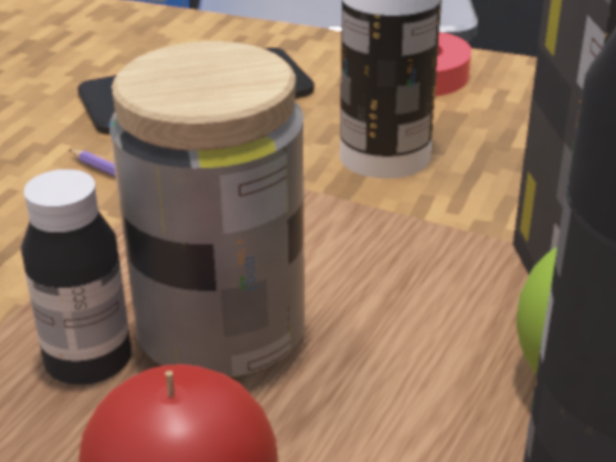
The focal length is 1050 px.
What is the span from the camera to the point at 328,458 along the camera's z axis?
44.3cm

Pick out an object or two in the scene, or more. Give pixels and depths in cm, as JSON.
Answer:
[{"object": "jar", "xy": [212, 205], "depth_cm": 42.6}, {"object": "bottle", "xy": [73, 279], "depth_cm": 45.0}]

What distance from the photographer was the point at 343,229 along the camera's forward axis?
59.0cm

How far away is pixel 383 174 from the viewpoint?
0.637 m

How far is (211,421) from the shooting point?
0.367 metres

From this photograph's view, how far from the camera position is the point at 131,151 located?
0.426 meters

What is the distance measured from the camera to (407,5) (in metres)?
0.580

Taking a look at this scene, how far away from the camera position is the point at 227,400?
0.378m

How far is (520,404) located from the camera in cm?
47.0
